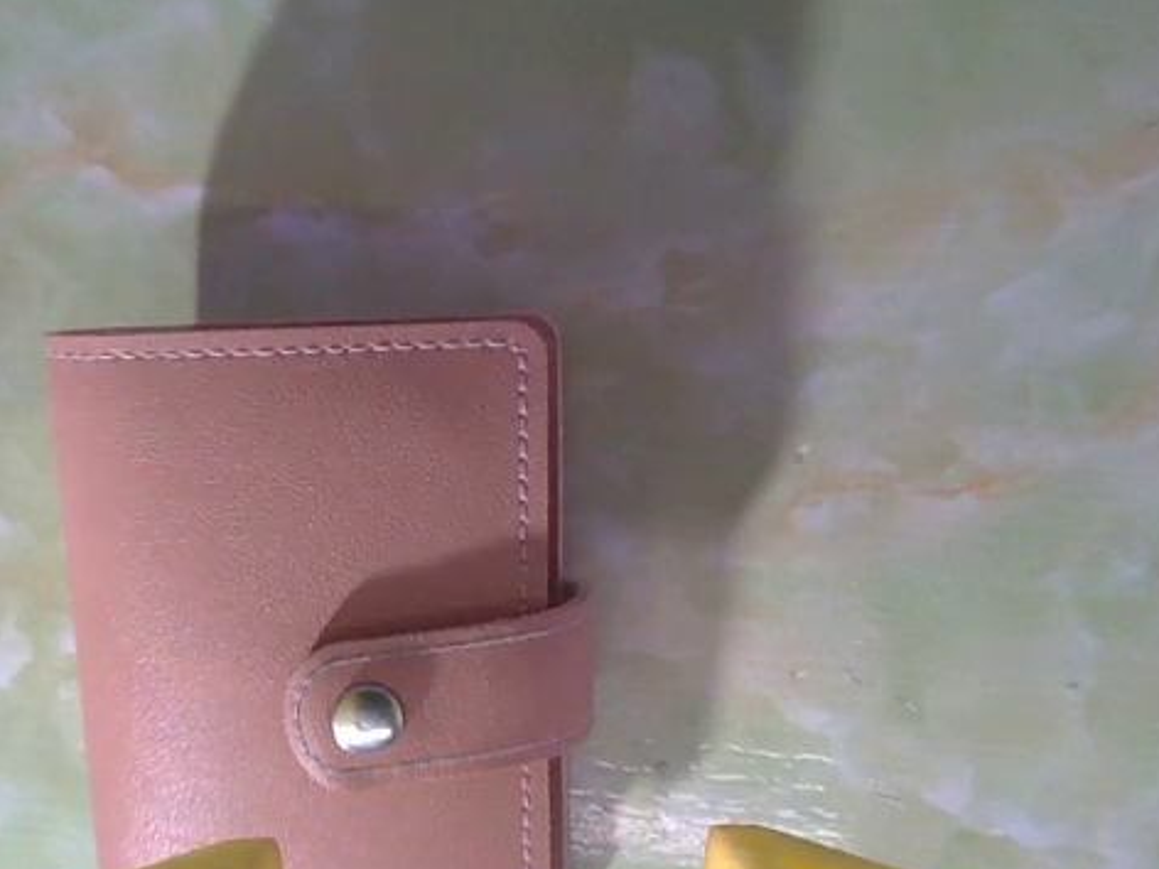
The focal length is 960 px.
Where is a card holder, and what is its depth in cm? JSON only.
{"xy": [298, 627], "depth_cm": 13.2}
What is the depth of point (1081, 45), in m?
0.132
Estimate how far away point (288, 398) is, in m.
0.127
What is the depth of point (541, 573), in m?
0.134
